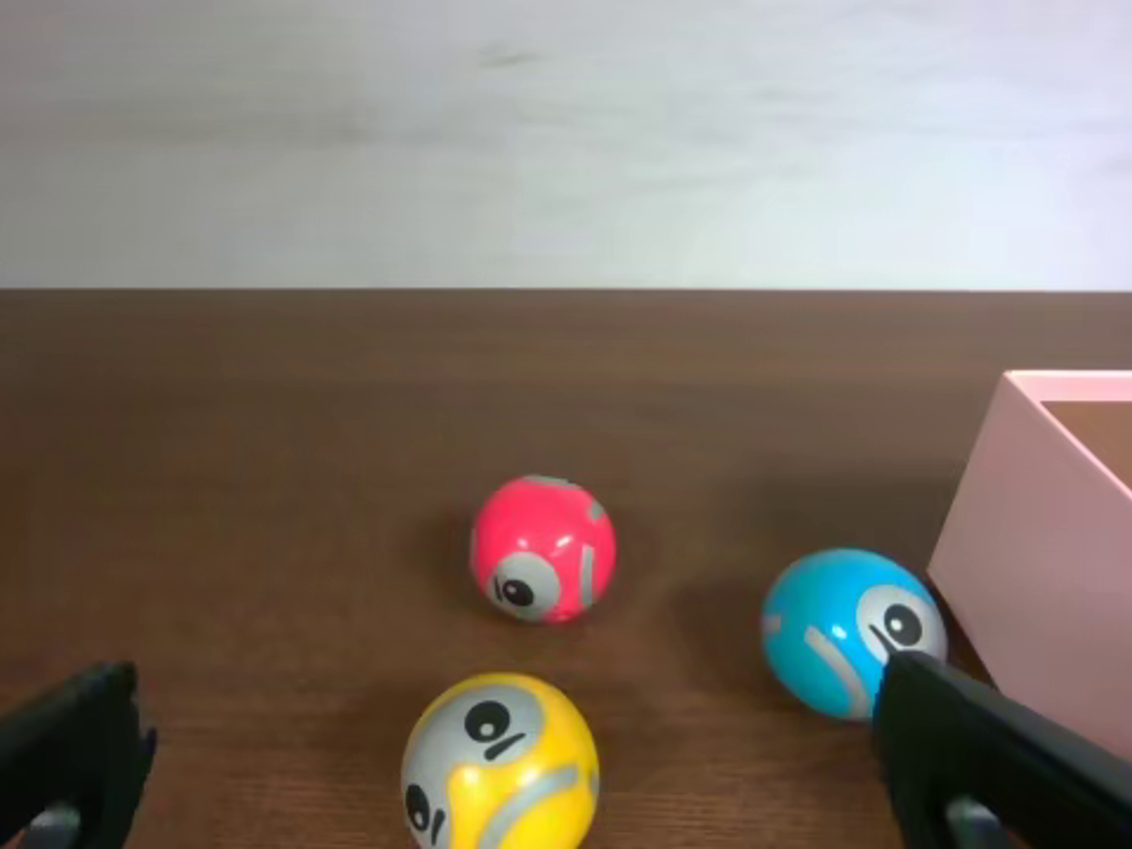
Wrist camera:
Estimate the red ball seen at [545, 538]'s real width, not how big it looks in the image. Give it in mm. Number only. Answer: 55
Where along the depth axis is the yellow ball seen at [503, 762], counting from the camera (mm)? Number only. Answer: 202
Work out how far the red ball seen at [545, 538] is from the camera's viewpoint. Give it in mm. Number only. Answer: 290
